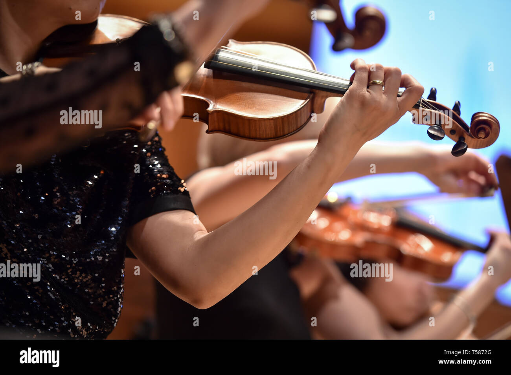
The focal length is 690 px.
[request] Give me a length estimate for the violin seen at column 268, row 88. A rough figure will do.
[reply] 23 inches.
